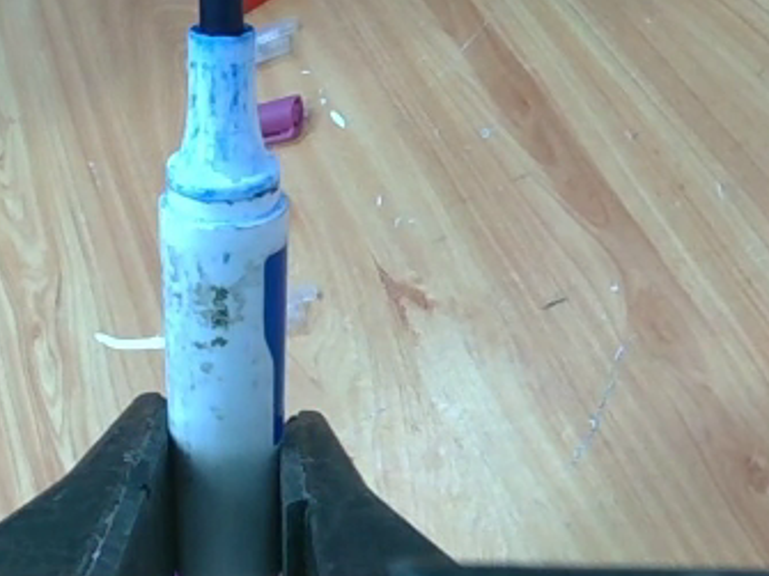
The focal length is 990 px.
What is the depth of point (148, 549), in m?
0.105
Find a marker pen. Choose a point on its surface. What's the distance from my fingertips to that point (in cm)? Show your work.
Where the fingertips would meet: pixel (230, 426), depth ~ 14.9 cm
Marker pen: pixel (221, 207), depth ~ 10.6 cm
Ahead = object depth - fingertip depth = 10.6 - 14.9 = -4.3 cm
Right of the fingertips ~ 0.1 cm
Down from the fingertips ~ -2.9 cm
Total distance = sqrt(ahead**2 + right**2 + down**2) = sqrt((-4.3)**2 + 0.1**2 + (-2.9)**2) = 5.2 cm
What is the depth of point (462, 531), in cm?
27.8
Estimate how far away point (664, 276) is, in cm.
28.0
